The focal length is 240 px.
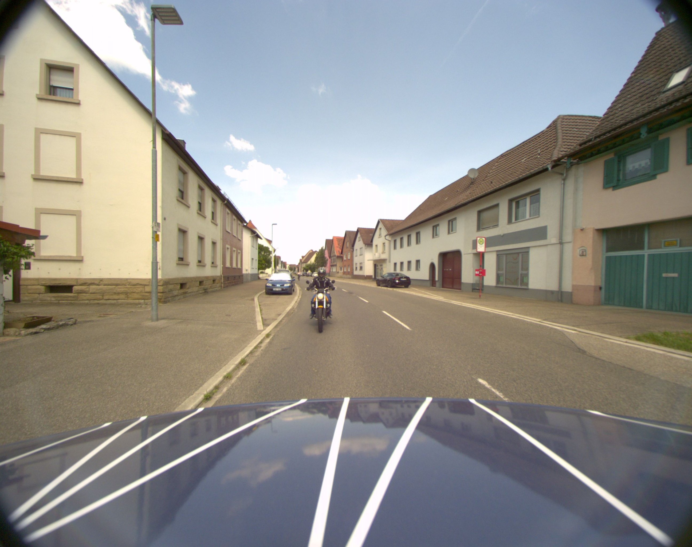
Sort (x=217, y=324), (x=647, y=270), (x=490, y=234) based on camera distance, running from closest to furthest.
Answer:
1. (x=217, y=324)
2. (x=647, y=270)
3. (x=490, y=234)

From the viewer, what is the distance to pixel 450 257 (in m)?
19.3

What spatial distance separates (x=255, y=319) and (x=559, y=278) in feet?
41.4

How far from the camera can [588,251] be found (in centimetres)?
949

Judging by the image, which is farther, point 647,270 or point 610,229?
point 610,229

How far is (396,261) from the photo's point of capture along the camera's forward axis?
29371mm

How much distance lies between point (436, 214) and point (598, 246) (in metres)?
10.9

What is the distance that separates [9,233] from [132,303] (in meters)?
5.39

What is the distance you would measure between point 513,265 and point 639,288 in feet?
16.4

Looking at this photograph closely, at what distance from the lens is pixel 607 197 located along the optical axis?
892 centimetres

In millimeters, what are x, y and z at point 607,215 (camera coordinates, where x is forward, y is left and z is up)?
(8895, -9519, 2221)

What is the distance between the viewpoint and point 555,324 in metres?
6.83

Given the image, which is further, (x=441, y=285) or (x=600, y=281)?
(x=441, y=285)

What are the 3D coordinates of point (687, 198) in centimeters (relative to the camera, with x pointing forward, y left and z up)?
(701, -981, 223)

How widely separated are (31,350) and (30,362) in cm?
91

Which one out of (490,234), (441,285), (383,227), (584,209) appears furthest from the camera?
(383,227)

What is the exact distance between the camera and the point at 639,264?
828 cm

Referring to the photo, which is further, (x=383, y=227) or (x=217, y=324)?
(x=383, y=227)

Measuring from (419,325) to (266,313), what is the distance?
6.08m

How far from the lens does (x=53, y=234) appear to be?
8.88m

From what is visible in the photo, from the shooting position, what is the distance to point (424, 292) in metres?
17.3

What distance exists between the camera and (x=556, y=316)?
25.7 feet

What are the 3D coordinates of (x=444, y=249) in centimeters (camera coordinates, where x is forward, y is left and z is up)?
(1947, -777, 217)
